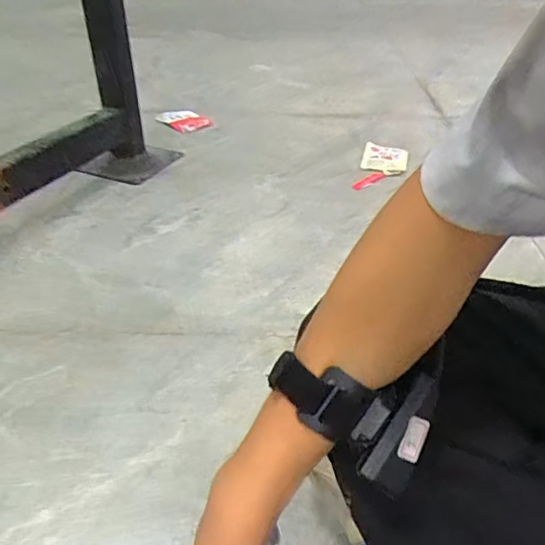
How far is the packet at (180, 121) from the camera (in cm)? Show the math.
Endpoints: (158, 122), (208, 118)
Physical span ≈ 12.2 cm
Span in the image = √((208 - 158)² + (122 - 118)²) = 50 px
Focal length ≈ 520 px
Depth = focal length · physical span / span in the image = 520 · 12.2 / 50 = 126.9 cm
